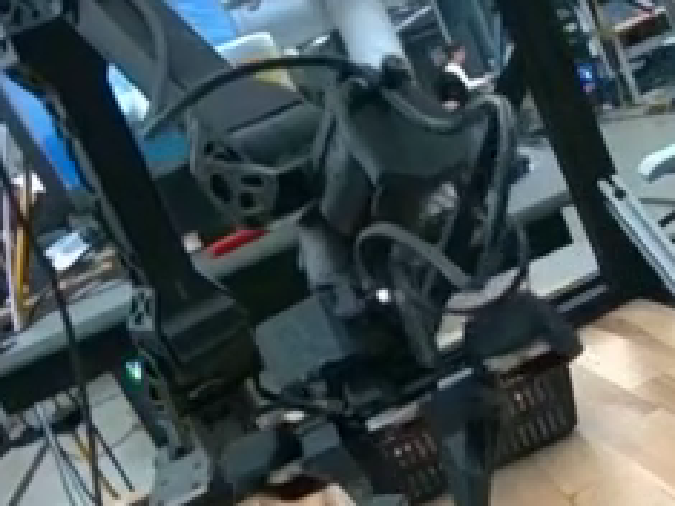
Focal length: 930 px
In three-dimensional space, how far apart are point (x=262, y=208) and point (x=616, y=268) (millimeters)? around 371 millimetres
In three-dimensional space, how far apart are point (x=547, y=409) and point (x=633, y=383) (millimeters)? around 77 millimetres
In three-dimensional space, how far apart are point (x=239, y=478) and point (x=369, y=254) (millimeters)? around 134 millimetres
